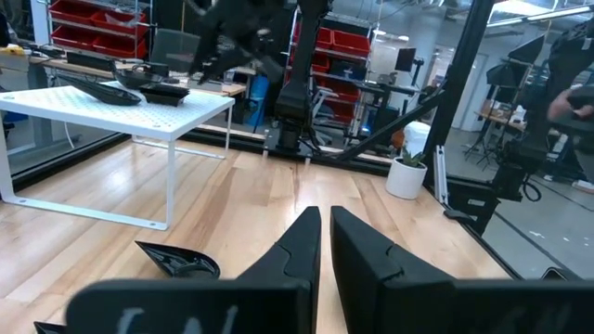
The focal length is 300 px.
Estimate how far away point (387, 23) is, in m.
3.44
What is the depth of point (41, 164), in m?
0.46
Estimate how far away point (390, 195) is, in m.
0.67
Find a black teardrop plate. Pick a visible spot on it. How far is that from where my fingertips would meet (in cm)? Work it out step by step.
Where the fingertips would meet: at (327, 222), depth ~ 11.0 cm
Black teardrop plate: at (184, 263), depth ~ 32.1 cm
Forward = object depth - fingertip depth = 32.1 - 11.0 = 21.1 cm
Right of the fingertips ~ -13.4 cm
Down from the fingertips ~ 8.1 cm
Straight-line distance = sqrt(forward**2 + right**2 + down**2) = sqrt(21.1**2 + (-13.4)**2 + 8.1**2) = 26.3 cm
